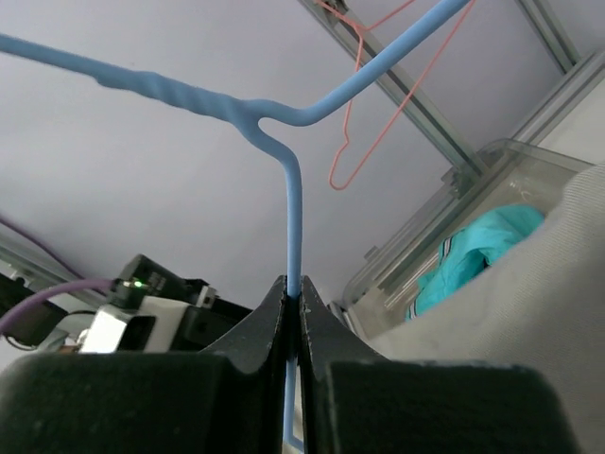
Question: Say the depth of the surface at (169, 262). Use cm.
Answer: roughly 78.9cm

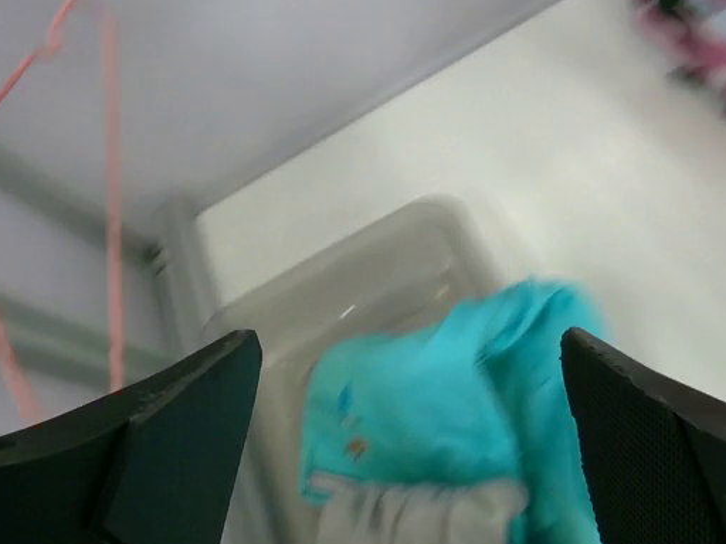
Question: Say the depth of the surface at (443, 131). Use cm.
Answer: roughly 69.5cm

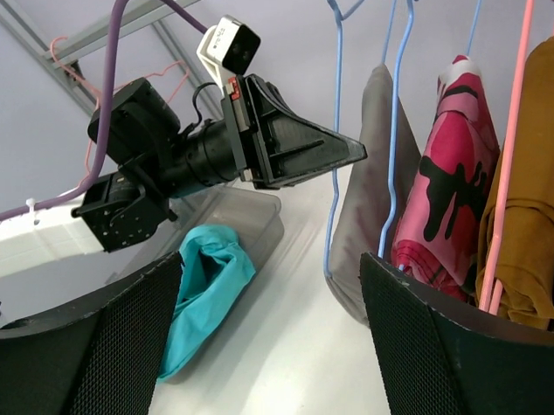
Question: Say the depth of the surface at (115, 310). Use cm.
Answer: roughly 8.6cm

